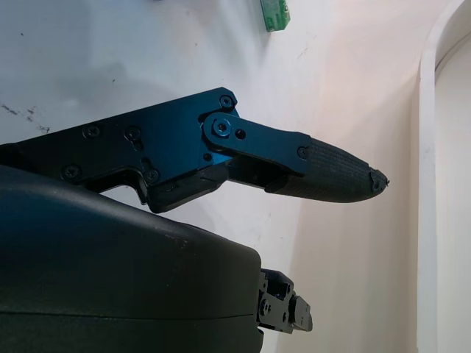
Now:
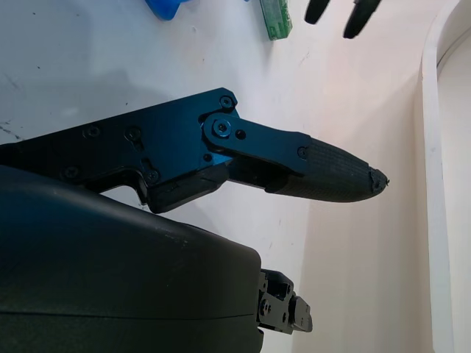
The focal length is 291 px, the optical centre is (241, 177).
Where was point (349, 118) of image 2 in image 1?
[346, 117]
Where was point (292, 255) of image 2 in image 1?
[282, 251]
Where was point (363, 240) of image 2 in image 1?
[354, 239]
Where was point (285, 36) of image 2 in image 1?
[283, 28]
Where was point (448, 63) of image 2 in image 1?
[447, 66]
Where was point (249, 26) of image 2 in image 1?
[245, 16]
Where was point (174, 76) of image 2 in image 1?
[164, 60]
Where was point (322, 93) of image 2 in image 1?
[320, 91]
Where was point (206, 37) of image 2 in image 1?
[199, 24]
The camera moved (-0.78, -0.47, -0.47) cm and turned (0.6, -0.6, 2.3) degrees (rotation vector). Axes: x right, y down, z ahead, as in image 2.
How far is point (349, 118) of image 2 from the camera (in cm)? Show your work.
In image 1: (346, 117)
Lens distortion: small
With the camera's turn undone = (346, 117) rotated by (-0.6, 0.6, -2.3) degrees = (347, 116)
Parallax in x = 347 − 349 = -2 px, too small to triangulate
Depth by eye ≈ 70.1 cm
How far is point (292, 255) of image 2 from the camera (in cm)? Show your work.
In image 1: (282, 251)
Lens distortion: small
With the camera's turn undone = (282, 251) rotated by (-0.6, 0.6, -2.3) degrees = (288, 253)
Parallax in x = 288 − 292 = -4 px, too small to triangulate
Depth by eye ≈ 51.4 cm
